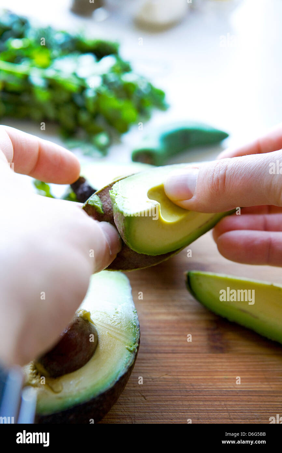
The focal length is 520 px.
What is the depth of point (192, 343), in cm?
34.2
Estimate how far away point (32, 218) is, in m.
0.22
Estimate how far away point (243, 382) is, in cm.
32.2
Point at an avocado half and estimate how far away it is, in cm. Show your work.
Position in the image: (103, 364)
Edges: (63, 422), (128, 281)
Size in pixels = √((128 - 63)² + (422 - 281)²) = 155 px
Real size ≈ 8.5 cm
Distance from the camera = focal length × real size / size in pixels = 520 × 8.5 / 155 = 28.5 cm
